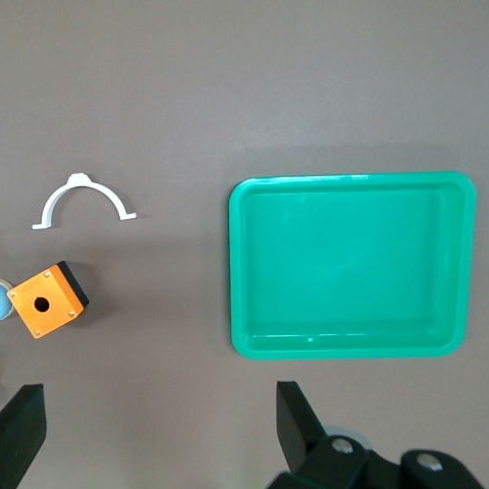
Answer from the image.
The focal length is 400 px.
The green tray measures 13.1 inches across.
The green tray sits 22.7 inches from the camera.
